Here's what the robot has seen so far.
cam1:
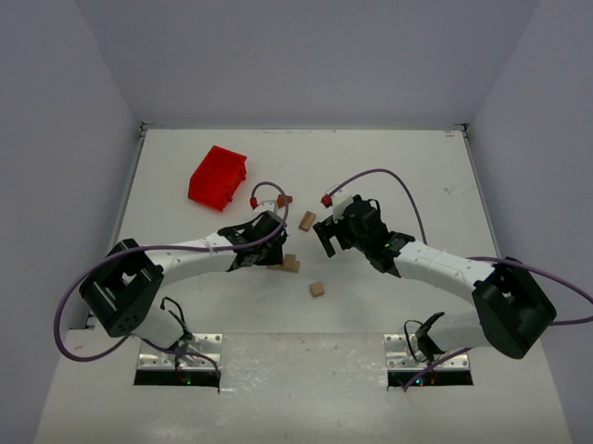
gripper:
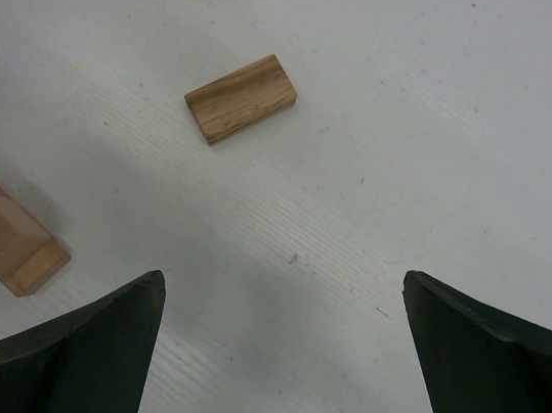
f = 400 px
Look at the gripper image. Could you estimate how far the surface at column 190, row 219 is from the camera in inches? 9.4
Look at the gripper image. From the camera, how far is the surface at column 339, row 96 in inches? 10.1
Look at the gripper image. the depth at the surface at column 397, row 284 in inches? 9.6
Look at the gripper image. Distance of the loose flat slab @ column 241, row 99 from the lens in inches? 9.3
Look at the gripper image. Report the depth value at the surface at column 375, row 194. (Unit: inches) 9.8
